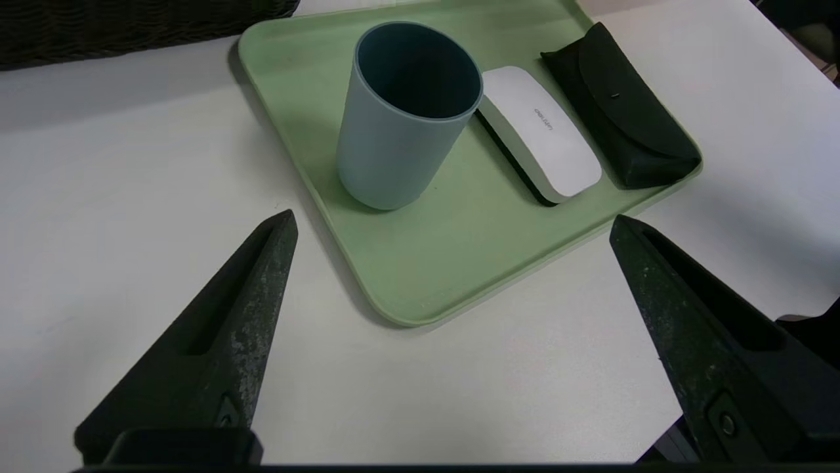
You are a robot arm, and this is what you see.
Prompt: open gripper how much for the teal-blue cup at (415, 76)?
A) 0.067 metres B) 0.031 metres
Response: A)

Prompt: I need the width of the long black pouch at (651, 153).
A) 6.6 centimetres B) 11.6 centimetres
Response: A)

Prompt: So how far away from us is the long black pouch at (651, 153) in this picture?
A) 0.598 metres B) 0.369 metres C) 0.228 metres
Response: B)

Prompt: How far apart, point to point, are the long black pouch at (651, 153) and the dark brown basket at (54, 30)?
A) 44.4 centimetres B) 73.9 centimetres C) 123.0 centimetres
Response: A)

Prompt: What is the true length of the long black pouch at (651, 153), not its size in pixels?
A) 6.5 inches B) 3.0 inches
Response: A)

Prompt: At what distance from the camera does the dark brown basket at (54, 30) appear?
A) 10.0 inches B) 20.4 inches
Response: A)

